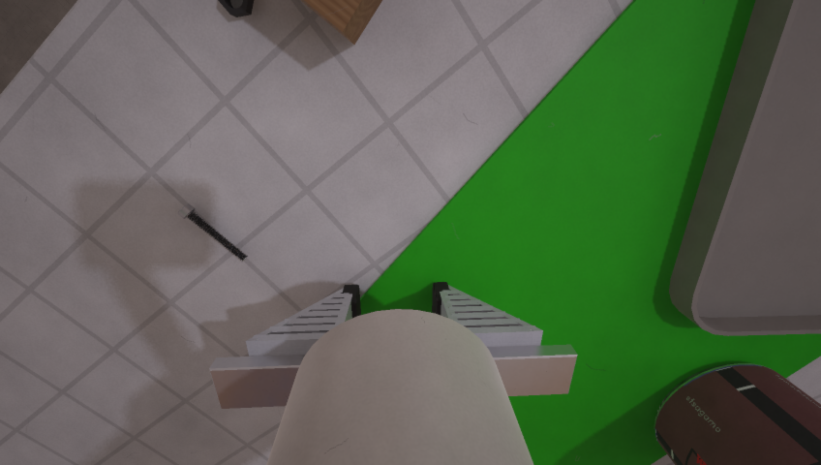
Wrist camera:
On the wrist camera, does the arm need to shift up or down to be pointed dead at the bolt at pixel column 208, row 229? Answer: up
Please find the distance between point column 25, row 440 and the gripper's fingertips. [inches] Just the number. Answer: 9.3
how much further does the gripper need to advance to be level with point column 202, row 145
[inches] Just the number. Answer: 0.3
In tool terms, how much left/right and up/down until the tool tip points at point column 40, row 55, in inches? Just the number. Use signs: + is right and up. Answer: -5.2, +4.1
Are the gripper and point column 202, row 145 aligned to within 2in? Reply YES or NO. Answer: NO.
